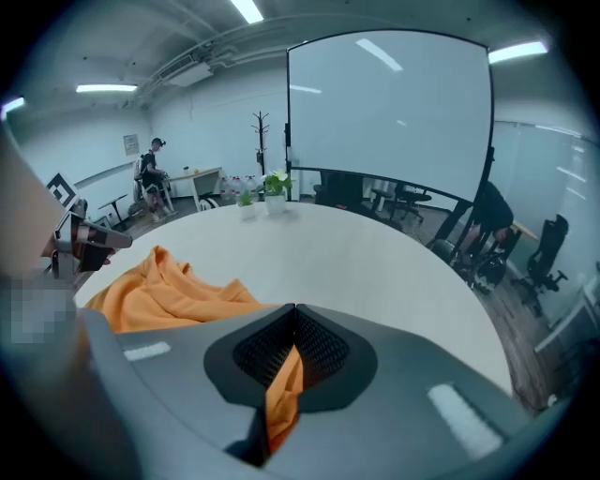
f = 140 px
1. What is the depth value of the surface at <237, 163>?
Around 2702 mm.
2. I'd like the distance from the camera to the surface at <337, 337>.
It's about 66 mm away.
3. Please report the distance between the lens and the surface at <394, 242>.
335 mm or so.
